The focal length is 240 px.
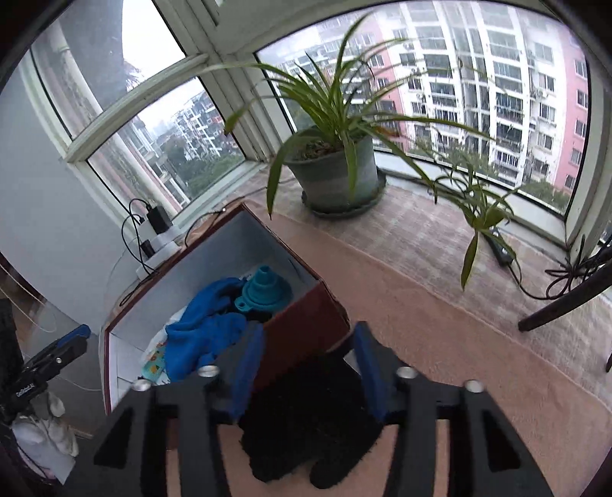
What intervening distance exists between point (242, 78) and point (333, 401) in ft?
2.13

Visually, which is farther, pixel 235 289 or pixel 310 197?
pixel 310 197

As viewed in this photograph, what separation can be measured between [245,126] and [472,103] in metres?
0.53

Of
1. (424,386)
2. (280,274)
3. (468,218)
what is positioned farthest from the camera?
(280,274)

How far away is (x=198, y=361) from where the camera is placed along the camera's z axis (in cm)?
20.2

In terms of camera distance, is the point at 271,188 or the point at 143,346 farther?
the point at 143,346

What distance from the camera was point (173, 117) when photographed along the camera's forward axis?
442mm

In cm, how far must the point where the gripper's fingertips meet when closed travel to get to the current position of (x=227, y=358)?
5.6

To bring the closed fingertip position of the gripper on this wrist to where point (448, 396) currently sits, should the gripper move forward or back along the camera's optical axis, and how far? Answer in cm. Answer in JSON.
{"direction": "back", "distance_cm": 6.8}

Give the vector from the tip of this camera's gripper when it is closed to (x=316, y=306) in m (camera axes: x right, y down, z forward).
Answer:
(0.006, -0.003, 0.061)

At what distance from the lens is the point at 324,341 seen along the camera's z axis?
0.23 meters

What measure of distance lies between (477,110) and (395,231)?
8.84 inches

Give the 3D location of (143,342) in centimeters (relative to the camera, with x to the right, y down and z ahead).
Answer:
(-27.9, 13.1, 31.7)

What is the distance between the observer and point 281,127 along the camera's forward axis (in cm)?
54.1

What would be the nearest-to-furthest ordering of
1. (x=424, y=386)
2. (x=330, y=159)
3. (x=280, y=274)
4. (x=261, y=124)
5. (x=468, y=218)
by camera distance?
(x=424, y=386)
(x=468, y=218)
(x=330, y=159)
(x=280, y=274)
(x=261, y=124)

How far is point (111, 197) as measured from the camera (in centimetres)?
40.8

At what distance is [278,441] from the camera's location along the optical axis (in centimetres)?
17.0

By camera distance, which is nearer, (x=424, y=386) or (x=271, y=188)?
(x=424, y=386)

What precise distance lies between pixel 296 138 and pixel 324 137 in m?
0.08

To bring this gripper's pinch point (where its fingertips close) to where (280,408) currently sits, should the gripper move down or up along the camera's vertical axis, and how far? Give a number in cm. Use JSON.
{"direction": "down", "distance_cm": 10.2}

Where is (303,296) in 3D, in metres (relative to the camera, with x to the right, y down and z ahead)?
(-0.003, 0.023, 0.175)

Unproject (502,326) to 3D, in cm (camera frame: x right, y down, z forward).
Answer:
(20.9, 6.5, 18.2)

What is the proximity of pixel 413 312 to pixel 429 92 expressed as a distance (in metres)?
0.31

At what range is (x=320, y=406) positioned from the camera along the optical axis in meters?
0.19

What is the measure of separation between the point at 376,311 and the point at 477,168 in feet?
0.92

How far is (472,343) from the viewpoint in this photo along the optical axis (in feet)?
0.62

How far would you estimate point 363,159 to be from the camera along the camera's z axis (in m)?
0.30
